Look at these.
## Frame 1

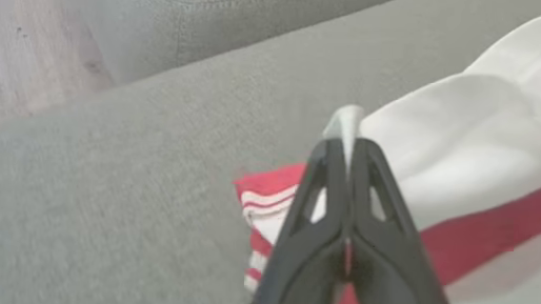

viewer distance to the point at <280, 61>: 0.345 m
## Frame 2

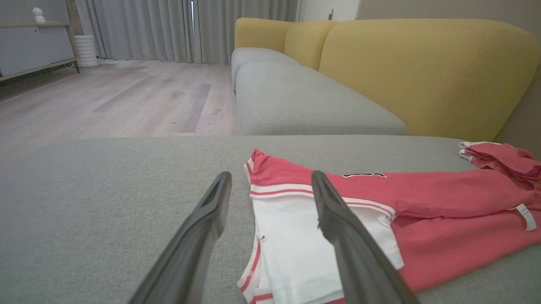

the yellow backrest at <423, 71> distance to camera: 0.682 m
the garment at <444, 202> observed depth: 0.243 m
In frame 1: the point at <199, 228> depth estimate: 0.243 m
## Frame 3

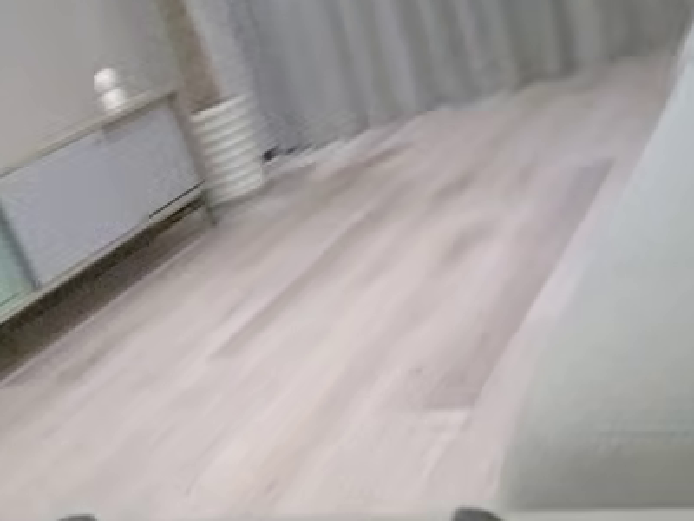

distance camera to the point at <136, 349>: 2.143 m
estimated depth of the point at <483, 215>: 2.210 m
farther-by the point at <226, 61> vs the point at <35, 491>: 2.441 m
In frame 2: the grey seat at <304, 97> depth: 0.727 m
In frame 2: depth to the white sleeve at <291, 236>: 0.193 m
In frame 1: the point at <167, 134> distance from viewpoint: 0.296 m
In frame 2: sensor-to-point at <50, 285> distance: 0.156 m
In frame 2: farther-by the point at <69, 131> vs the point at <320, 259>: 0.940 m
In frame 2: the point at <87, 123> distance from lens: 1.201 m
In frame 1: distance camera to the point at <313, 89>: 0.313 m
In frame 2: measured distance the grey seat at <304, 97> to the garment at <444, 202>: 0.564 m
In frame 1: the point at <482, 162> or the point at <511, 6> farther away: the point at <511, 6>
